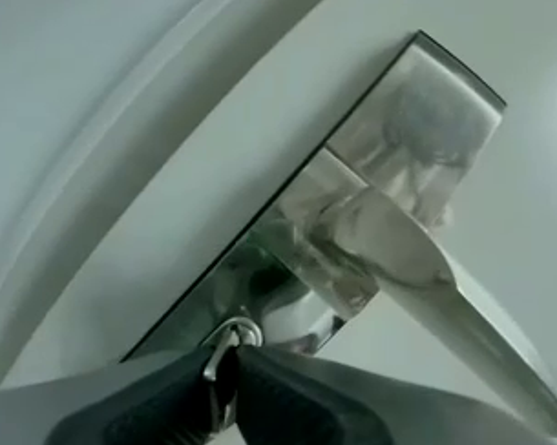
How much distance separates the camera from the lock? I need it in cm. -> That's 13.1 cm.
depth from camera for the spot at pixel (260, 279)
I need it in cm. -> 13.2 cm from the camera.
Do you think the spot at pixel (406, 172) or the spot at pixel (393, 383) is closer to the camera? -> Looks like the spot at pixel (393, 383).
